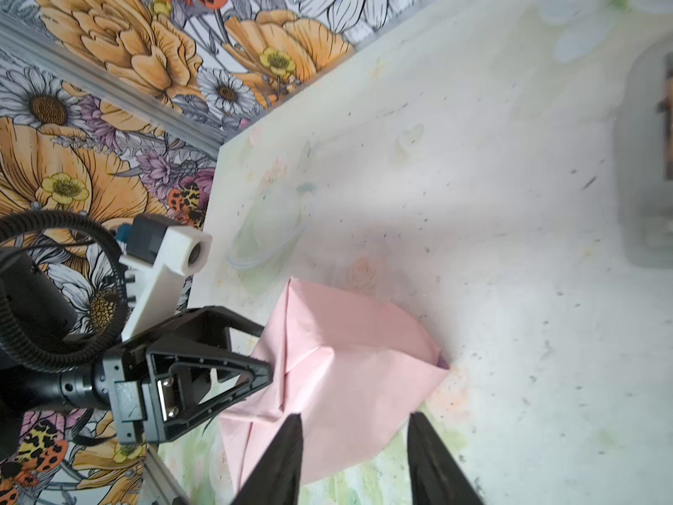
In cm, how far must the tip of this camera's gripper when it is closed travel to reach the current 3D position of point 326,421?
11.5

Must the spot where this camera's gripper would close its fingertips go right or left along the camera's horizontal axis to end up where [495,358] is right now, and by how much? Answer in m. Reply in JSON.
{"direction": "right", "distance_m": 0.124}

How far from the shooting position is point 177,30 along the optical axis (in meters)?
0.528

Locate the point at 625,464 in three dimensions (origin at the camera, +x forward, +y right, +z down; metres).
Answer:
(0.155, 0.178, 0.121)

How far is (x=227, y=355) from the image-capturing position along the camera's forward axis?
20.4cm

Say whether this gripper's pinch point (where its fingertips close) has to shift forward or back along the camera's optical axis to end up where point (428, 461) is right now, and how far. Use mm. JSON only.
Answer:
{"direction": "back", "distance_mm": 25}

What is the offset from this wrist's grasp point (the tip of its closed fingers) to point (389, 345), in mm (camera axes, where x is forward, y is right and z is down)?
(113, 34, 9)

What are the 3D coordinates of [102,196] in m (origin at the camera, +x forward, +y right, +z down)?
(0.663, -0.509, -0.113)

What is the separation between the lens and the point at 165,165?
752 millimetres

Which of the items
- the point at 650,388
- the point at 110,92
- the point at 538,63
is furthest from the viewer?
the point at 110,92

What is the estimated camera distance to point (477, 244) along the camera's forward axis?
0.819 feet

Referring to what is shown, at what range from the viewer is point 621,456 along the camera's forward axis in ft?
0.514

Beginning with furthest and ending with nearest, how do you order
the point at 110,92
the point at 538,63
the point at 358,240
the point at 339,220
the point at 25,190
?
the point at 110,92 → the point at 25,190 → the point at 339,220 → the point at 358,240 → the point at 538,63

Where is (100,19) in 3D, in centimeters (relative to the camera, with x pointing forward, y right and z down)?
(53.9, -40.4, -37.5)

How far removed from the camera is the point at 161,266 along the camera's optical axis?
220mm

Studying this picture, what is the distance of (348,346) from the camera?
0.181 meters

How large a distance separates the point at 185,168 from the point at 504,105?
763 millimetres

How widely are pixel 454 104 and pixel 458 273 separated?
0.173m

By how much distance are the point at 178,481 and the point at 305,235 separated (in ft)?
1.675

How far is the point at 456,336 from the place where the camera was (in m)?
0.243

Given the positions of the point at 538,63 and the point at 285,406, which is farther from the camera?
the point at 538,63

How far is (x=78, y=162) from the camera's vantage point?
25.22 inches

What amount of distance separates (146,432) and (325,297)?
147 mm

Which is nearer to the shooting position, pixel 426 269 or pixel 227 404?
pixel 227 404

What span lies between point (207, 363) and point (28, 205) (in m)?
0.646

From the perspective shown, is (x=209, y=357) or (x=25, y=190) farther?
(x=25, y=190)

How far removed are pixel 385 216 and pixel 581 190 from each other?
0.181m
